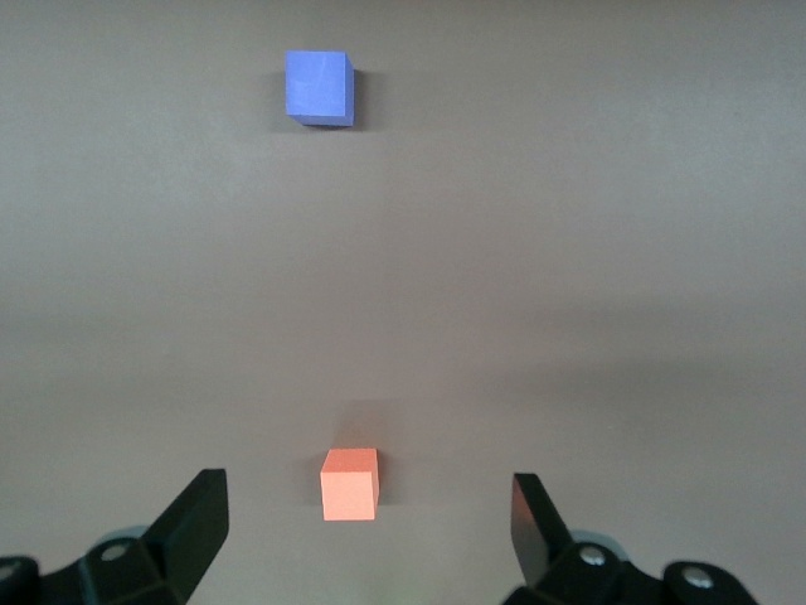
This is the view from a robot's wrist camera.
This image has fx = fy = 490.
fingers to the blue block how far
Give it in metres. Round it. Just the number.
0.42
